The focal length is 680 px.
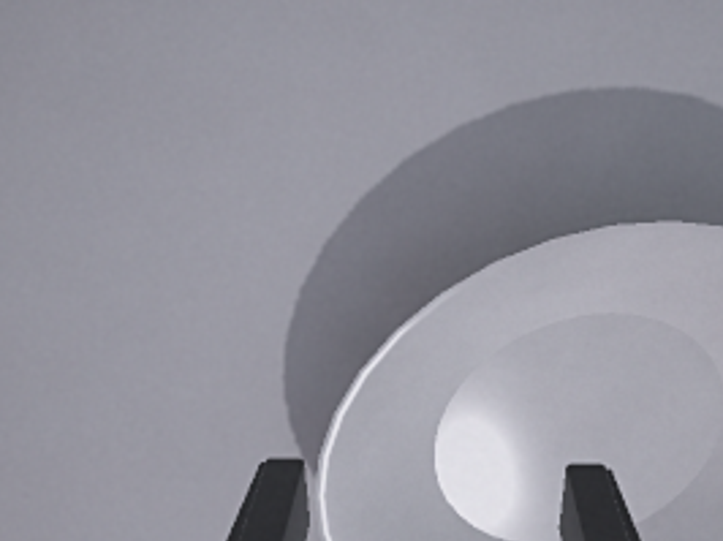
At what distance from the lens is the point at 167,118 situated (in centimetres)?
16.6

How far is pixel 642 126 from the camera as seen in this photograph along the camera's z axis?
0.564 feet

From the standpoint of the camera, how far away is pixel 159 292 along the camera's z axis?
187 mm

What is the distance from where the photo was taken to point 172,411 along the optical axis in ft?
0.67

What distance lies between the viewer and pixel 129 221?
0.18 meters

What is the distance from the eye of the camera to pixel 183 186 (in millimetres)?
174
